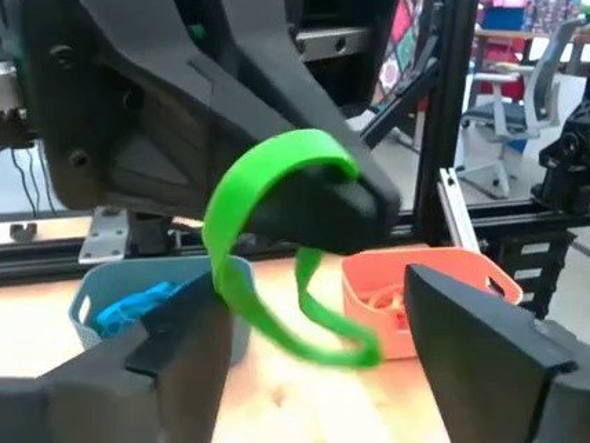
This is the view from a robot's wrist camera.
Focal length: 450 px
- Estimate the distance between the fingertips and the orange basket near (374, 269). Answer in m. Reply in plain English.
- The gap is 0.355 m.
- If the gripper moves 0.13 m in the direction it points, is it still short of the teal basket near (128, 276), or not? Write 1 for yes and 0 for no.
- 1
- Looking at the image, how far left or right of the fingertips is the teal basket near (128, 276), in m? Reply in plain English.
- 0.160 m left or so.
